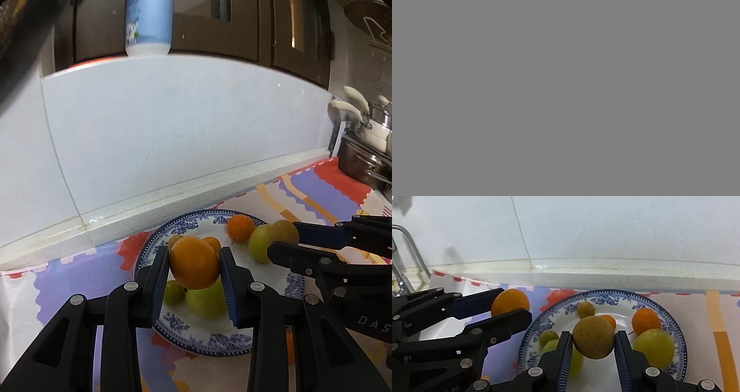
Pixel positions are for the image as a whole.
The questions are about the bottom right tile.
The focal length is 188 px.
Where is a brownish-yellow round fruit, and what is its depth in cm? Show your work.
Position in the image: (594, 341)
Edges: (593, 315), (593, 359)
Size in the image = 359 − 315 = 44 px
Actual size ≈ 2.7 cm
Distance = focal length × actual size / size in the image = 188 × 2.7 / 44 = 11.5 cm
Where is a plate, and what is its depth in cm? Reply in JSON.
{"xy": [678, 335], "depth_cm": 22.5}
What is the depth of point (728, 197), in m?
0.188
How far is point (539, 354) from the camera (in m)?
0.234
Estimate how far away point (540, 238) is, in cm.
29.8
